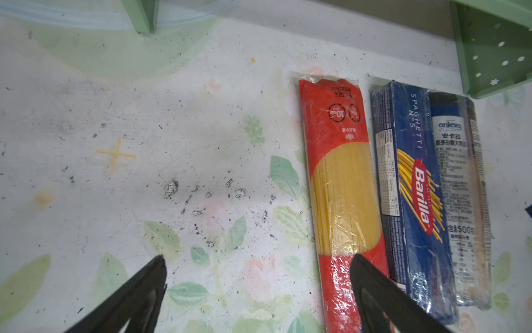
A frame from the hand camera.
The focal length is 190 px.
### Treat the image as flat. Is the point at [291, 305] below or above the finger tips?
The point at [291, 305] appears below the finger tips in the image.

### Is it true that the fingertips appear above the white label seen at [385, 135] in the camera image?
No.

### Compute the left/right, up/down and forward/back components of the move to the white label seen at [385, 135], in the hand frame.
You'd move 0.158 m right, 0.009 m up and 0.162 m forward.

